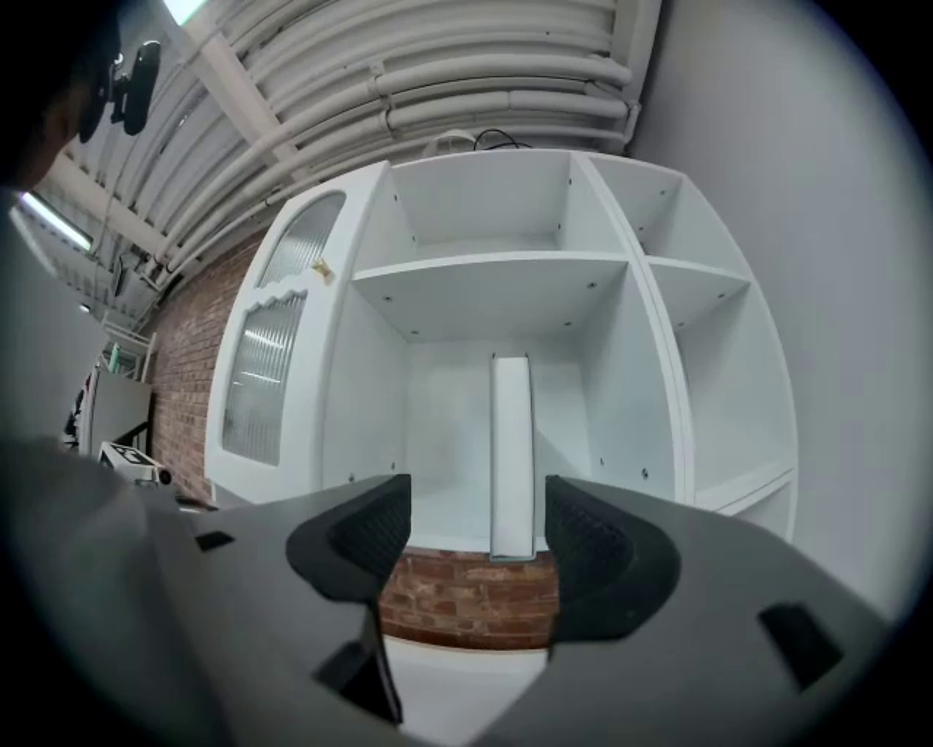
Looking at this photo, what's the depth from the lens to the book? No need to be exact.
16 centimeters
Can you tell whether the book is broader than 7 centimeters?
Nope
